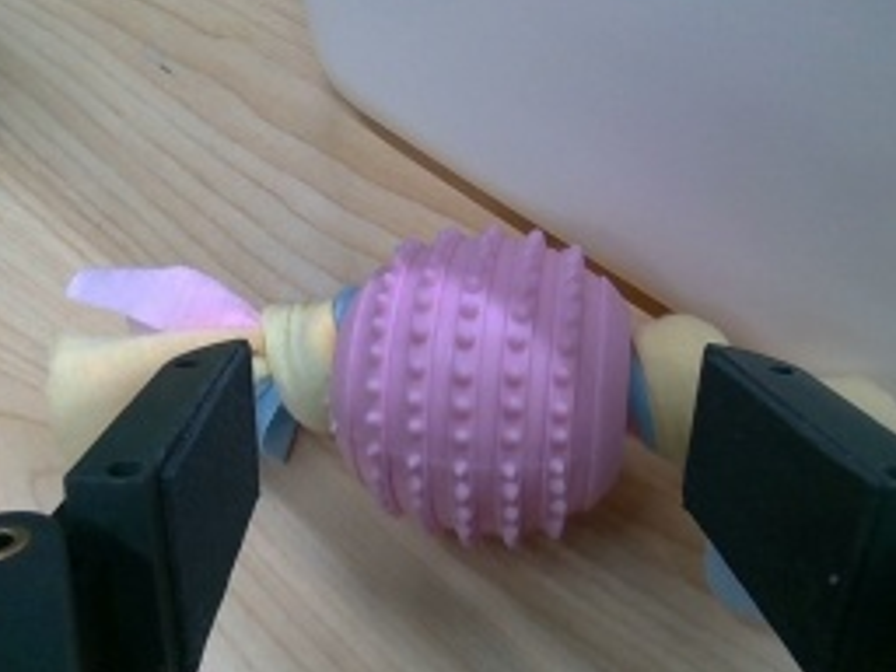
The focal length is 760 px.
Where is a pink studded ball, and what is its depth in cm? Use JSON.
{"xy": [481, 344], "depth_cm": 11.9}
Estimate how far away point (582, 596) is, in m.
0.150
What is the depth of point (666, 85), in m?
0.127
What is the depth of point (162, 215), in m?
0.206
